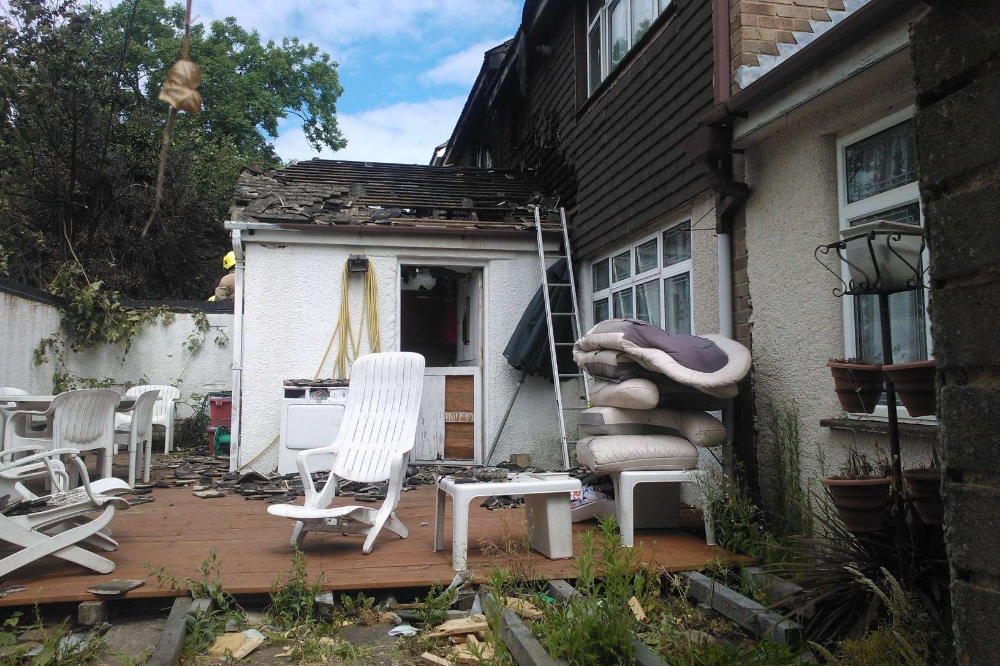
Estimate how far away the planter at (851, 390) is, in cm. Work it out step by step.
Edge pixels: (834, 387), (883, 387)
Actual size ≈ 21.2 cm
Apparent size = 883 − 834 = 49 px
Focal length ≈ 730 px
Distance = focal length × actual size ÷ apparent size = 730 × 21.2 ÷ 49 = 315.8 cm
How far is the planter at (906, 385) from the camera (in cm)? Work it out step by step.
Edge pixels: (913, 361), (913, 417)
Actual size ≈ 20.5 cm
Apparent size = 417 − 361 = 56 px
Distance = focal length × actual size ÷ apparent size = 730 × 20.5 ÷ 56 = 267.2 cm
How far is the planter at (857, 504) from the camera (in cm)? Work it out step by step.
Edge pixels: (822, 483), (891, 483)
Actual size ≈ 27.4 cm
Apparent size = 891 − 822 = 69 px
Distance = focal length × actual size ÷ apparent size = 730 × 27.4 ÷ 69 = 289.9 cm
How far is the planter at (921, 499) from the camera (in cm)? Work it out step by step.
Edge pixels: (921, 468), (926, 523)
Actual size ≈ 19.8 cm
Apparent size = √((926 − 921)² + (523 − 468)²) = 55 px
Distance = focal length × actual size ÷ apparent size = 730 × 19.8 ÷ 55 = 262.8 cm
